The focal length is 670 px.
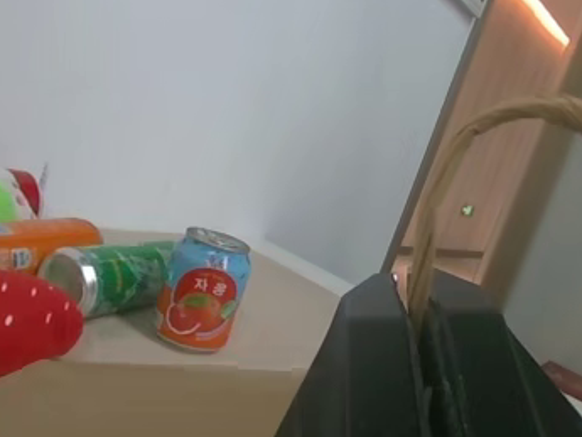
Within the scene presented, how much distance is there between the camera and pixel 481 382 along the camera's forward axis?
63 mm

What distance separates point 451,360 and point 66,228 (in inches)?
21.19

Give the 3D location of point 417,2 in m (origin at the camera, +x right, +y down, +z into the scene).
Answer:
(0.217, -0.367, 1.135)

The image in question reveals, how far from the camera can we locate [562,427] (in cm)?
6.0

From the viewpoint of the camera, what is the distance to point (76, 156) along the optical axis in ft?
2.40

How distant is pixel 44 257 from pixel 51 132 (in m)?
0.22

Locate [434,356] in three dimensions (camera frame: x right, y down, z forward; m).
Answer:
(0.015, 0.015, 0.068)

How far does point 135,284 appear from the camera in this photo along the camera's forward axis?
1.777ft

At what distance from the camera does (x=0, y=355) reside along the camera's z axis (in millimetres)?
378

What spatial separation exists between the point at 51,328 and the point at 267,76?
1.899 ft

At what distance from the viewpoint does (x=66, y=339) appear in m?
0.42

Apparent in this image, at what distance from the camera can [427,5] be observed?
116.8 cm

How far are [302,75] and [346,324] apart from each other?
925 millimetres

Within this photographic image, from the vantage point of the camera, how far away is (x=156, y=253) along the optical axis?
0.57 meters

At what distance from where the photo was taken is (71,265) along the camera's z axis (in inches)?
19.60

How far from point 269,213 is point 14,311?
2.113 feet

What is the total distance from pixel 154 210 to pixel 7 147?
0.690 feet

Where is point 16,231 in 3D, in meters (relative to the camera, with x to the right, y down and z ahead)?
(-0.204, 0.010, 0.512)
